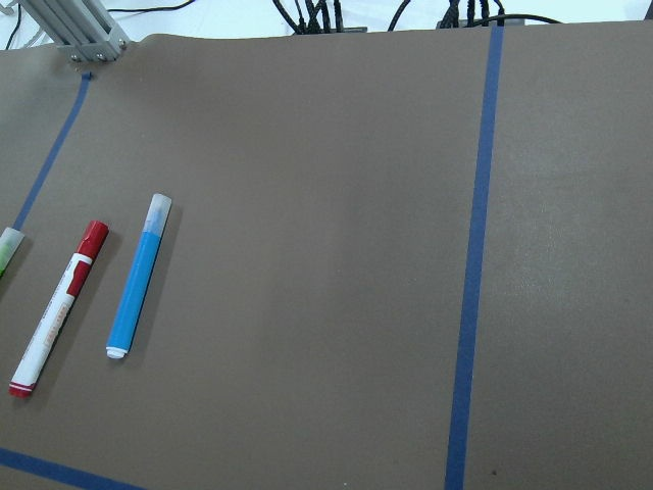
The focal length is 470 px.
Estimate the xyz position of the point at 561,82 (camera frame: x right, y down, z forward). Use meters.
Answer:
(0.180, -0.124, 0.360)

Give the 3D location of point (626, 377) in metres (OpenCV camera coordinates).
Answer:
(0.171, 0.076, 0.268)

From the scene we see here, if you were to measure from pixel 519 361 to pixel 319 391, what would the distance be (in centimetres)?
12.5

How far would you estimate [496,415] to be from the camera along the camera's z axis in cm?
27.5

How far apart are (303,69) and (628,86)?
26.1 cm

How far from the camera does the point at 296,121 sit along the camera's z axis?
0.405m

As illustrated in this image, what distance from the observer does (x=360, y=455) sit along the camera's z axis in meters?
0.282

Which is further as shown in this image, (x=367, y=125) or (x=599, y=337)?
(x=367, y=125)

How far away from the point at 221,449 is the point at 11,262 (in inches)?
10.34

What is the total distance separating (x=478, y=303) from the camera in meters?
0.304

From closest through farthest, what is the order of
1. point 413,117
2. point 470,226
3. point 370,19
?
point 470,226 → point 413,117 → point 370,19

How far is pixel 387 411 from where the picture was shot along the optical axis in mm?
289

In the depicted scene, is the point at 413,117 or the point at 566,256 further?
the point at 413,117

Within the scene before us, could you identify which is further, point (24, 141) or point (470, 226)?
point (24, 141)

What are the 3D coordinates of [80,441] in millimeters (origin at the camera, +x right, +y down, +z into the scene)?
(-172, 138, 327)

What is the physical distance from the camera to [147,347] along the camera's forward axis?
0.346 meters

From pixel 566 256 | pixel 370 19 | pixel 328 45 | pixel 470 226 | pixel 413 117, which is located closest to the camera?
pixel 566 256

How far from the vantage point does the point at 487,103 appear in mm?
368

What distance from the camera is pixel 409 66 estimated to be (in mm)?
402

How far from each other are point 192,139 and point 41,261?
0.549ft

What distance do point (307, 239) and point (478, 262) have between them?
0.123 metres

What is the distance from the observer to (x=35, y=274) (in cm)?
40.0

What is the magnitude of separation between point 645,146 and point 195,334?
34.2 cm
